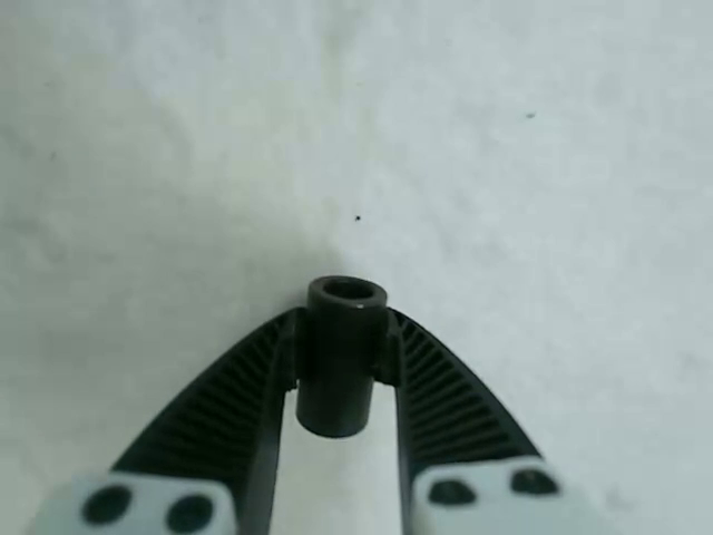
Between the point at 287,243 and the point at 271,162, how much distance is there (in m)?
0.021

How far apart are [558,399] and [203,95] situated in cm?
12.4

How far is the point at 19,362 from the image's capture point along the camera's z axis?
0.422 feet

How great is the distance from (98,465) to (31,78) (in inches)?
3.90

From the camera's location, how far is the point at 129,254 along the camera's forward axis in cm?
12.6

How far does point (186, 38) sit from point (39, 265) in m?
0.066

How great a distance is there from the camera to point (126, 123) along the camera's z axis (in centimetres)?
12.0

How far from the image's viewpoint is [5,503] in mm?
135

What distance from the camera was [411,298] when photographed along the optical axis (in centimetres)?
13.3

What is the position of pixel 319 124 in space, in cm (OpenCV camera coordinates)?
(-1.2, -3.5, 12.3)

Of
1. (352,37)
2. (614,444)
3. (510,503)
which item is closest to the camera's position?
(510,503)

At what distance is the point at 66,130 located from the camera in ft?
0.391

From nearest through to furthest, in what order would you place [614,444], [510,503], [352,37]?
1. [510,503]
2. [352,37]
3. [614,444]

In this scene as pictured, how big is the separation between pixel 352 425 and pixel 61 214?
0.289 ft

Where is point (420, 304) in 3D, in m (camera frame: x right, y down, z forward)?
(0.014, 0.010, 0.134)

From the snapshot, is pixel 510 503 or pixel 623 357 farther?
pixel 623 357

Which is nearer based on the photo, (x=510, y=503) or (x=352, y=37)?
(x=510, y=503)

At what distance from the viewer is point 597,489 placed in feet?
0.491

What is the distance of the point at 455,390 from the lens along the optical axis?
101 millimetres

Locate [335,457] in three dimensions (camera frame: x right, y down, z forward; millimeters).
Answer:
(-9, 54, 143)

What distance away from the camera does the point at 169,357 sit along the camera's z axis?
0.131 metres

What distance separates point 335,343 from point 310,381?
0.014 m
